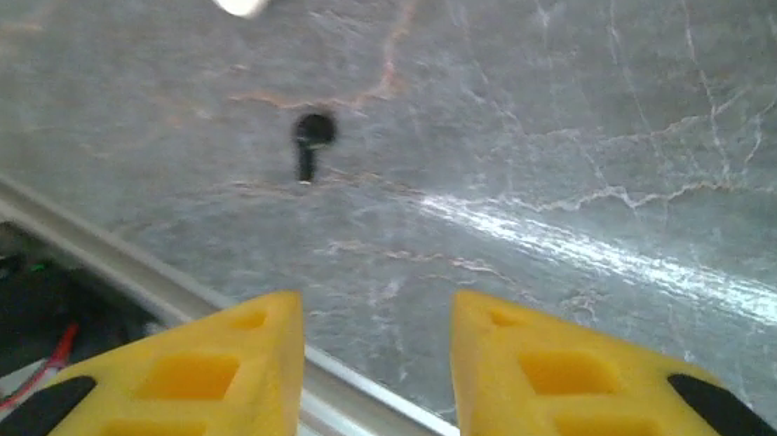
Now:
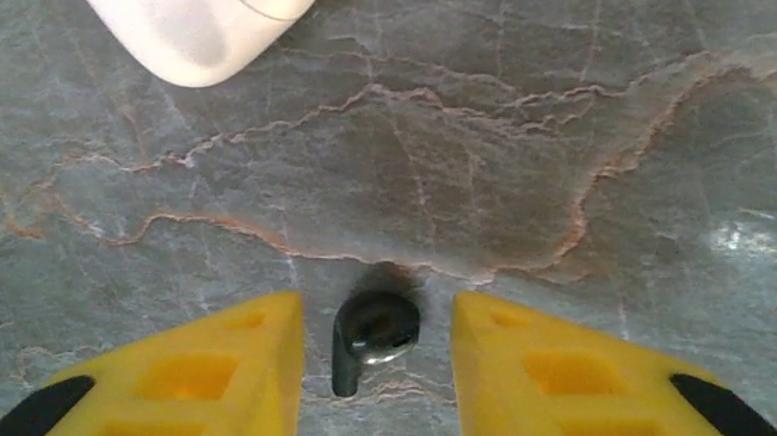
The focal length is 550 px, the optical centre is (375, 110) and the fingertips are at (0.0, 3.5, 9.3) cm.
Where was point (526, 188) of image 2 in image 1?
[369, 51]
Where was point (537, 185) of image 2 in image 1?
[373, 49]
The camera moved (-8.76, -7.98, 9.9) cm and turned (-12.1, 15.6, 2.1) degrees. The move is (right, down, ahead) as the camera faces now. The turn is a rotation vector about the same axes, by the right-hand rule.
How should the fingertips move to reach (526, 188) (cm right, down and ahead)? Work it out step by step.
Match in image 1: (369, 51)
Lens distortion: small
Without the rotation = (369, 51) rotated by (12.1, -15.6, -2.1) degrees = (206, -74)
Disparity in x = 206 − 526 = -320 px
Pixels from centre = 206 − 375 = -169 px
Depth = (focal length × move right − pixels from centre × move ahead) ÷ disparity = (550 × (-8.76) − (-169) × 9.9) ÷ (-320) = (-4818 − (-1673.1)) ÷ (-320) = -3144.9 ÷ (-320) = 9.8 cm
Right of the camera = (x − centre x) × depth ÷ focal length = (526 − 375) × 9.8 ÷ 550 = 2.7 cm
Down from the camera = (y − centre y) × depth ÷ focal length = (188 − 110) × 9.8 ÷ 550 = 1.4 cm
Offset = (right, down, depth) − fingertips = (2.7, 1.4, 9.8) − (0.0, 3.5, 9.3) = (2.7, -2.1, 0.5) cm
Between the fingers? maybe
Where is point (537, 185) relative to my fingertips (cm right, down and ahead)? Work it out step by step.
Match in image 1: (373, 49)
Lens distortion: small
Without the rotation = (373, 49) rotated by (12.1, -15.6, -2.1) degrees = (210, -76)
Disparity in x = 210 − 537 = -327 px
Pixels from centre = 210 − 375 = -165 px
Depth = (focal length × move right − pixels from centre × move ahead) ÷ disparity = (550 × (-8.76) − (-165) × 9.9) ÷ (-327) = (-4818 − (-1633.5)) ÷ (-327) = -3184.5 ÷ (-327) = 9.7 cm
Right of the camera = (x − centre x) × depth ÷ focal length = (537 − 375) × 9.7 ÷ 550 = 2.9 cm
Down from the camera = (y − centre y) × depth ÷ focal length = (185 − 110) × 9.7 ÷ 550 = 1.3 cm
Offset = (right, down, depth) − fingertips = (2.9, 1.3, 9.7) − (0.0, 3.5, 9.3) = (2.9, -2.2, 0.4) cm
Between the fingers? maybe
